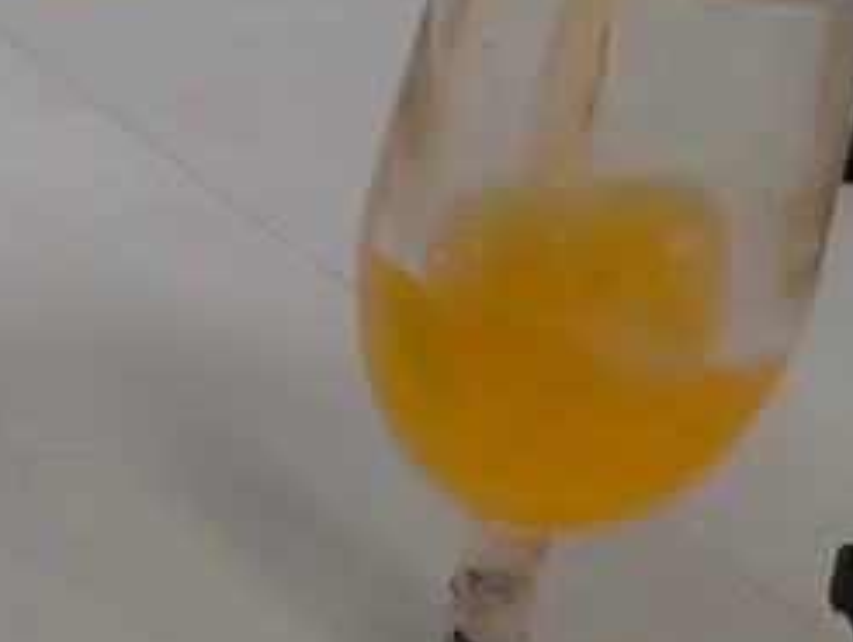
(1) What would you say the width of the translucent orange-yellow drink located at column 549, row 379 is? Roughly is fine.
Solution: 0.05 metres
